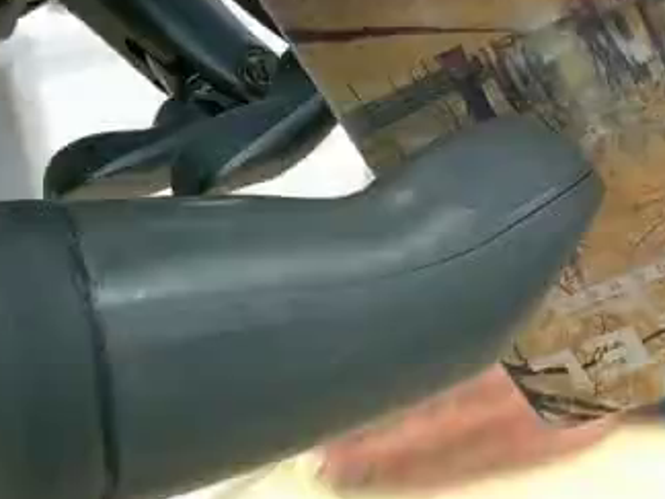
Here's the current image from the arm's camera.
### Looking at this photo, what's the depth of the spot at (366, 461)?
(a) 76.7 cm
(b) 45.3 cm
b

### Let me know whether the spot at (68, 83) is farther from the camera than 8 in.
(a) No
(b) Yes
b

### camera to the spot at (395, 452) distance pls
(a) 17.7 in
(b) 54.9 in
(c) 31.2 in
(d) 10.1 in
a

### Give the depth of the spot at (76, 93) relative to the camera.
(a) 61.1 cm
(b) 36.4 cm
b

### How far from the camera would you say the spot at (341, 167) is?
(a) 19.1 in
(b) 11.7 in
a

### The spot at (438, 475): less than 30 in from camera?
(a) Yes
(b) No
a

